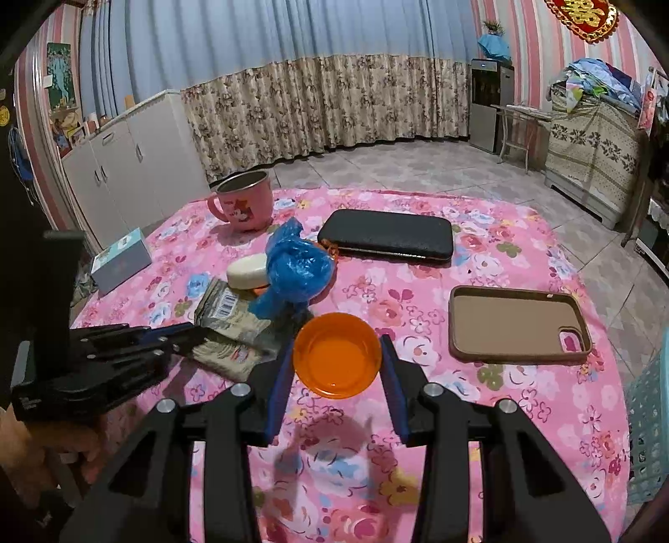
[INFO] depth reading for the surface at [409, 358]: 18.0 cm
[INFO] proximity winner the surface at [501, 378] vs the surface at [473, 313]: the surface at [501, 378]
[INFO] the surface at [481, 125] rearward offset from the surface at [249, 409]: 194.5 cm
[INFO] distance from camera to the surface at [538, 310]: 18.5 cm
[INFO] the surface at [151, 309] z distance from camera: 25.5 cm
